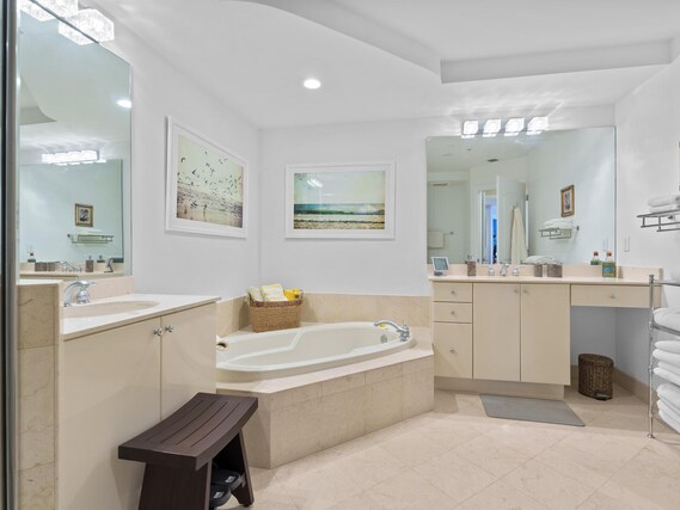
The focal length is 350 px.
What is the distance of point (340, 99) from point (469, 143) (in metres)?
1.18

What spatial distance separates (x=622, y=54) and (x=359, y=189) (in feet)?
6.54

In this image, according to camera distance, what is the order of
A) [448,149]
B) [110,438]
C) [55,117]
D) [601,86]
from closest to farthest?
[110,438] < [55,117] < [601,86] < [448,149]

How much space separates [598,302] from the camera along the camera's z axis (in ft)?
7.81

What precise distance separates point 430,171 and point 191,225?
2.00 metres

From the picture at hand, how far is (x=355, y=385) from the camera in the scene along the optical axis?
79.3 inches

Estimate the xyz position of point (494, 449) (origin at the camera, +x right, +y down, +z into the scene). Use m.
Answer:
(0.84, 1.06, 1.91)

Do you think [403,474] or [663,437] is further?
[663,437]

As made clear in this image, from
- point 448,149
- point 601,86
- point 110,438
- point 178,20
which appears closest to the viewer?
point 110,438

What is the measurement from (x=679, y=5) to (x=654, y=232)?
1.29 metres

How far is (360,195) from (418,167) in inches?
22.3

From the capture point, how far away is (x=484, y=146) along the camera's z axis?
9.89ft

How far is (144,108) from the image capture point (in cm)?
196

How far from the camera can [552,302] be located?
2.47 m

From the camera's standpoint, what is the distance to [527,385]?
2600mm

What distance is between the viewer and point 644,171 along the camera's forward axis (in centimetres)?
242

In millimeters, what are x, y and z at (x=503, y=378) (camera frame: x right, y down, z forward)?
(1186, 889, 2537)

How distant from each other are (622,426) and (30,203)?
329 centimetres

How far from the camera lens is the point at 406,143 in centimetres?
311

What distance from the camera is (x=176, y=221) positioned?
86.6 inches

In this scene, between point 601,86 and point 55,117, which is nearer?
point 55,117

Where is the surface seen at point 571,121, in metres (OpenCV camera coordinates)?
(1.90, -1.10, 2.87)

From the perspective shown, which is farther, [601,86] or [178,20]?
[601,86]
